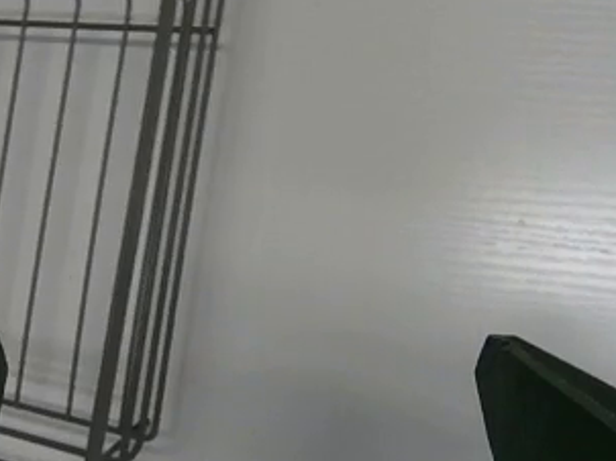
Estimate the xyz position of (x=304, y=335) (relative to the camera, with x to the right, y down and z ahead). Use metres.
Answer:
(-0.002, 0.048, 0.368)

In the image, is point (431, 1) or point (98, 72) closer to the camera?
point (431, 1)

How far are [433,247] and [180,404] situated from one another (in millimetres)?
141

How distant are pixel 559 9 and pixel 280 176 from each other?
0.14 metres

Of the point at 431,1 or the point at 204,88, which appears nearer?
the point at 431,1

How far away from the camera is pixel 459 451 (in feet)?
1.13

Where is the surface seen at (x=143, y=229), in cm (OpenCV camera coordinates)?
(-8.2, 0.0, 39.5)

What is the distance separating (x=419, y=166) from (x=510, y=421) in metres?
0.23

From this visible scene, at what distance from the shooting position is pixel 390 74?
0.36m

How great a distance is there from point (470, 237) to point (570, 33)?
95 millimetres

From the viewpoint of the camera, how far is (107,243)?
0.40 m

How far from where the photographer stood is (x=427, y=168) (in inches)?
14.08

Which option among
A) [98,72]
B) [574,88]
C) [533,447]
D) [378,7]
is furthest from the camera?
[98,72]

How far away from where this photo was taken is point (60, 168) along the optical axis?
41.2 cm

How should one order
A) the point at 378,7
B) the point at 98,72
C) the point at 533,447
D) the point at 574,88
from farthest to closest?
the point at 98,72 > the point at 378,7 > the point at 574,88 > the point at 533,447

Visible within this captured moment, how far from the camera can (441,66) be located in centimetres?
35.9

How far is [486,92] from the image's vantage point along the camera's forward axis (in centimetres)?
35.2

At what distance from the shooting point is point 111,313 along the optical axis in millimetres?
379

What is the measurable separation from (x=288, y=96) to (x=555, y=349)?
163 millimetres

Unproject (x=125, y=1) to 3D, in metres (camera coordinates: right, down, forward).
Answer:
(-0.094, -0.118, 0.408)

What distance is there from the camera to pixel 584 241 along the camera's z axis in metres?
0.34

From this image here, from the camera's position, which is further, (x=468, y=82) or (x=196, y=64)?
(x=196, y=64)

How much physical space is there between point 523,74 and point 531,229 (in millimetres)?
66
